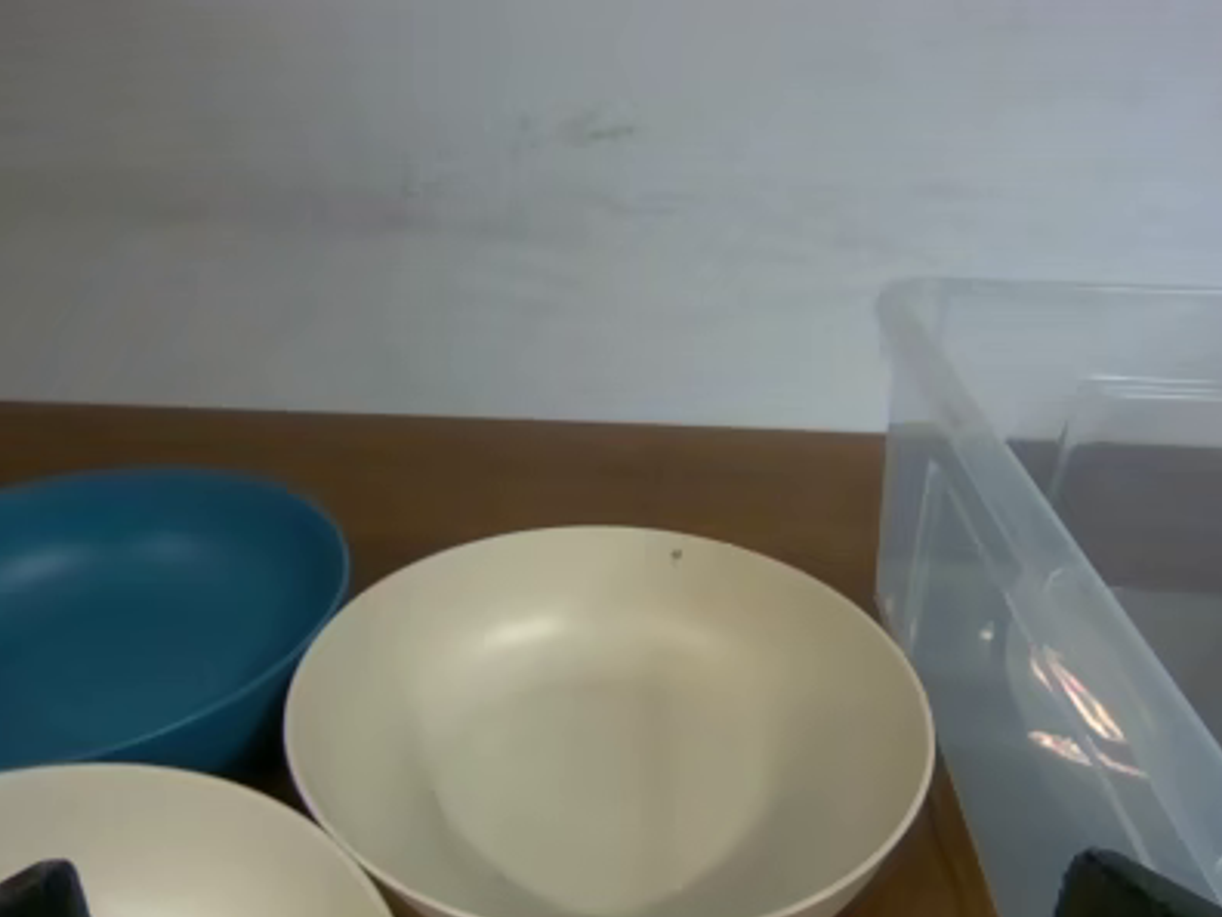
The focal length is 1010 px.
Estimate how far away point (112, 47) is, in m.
0.539
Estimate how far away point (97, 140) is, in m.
0.564
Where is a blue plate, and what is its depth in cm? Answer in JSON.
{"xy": [72, 622], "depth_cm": 42.6}
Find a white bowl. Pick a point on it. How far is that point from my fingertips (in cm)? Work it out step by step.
Where the fingertips would meet: at (577, 913), depth ≈ 9.5 cm
White bowl: at (615, 724), depth ≈ 37.3 cm
Forward = object depth - fingertip depth = 37.3 - 9.5 = 27.8 cm
Right of the fingertips ≈ 1.1 cm
Down from the fingertips ≈ 2.8 cm
Total distance = sqrt(forward^2 + right^2 + down^2) = sqrt(27.8^2 + 1.1^2 + 2.8^2) = 28.0 cm
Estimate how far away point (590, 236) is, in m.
0.571
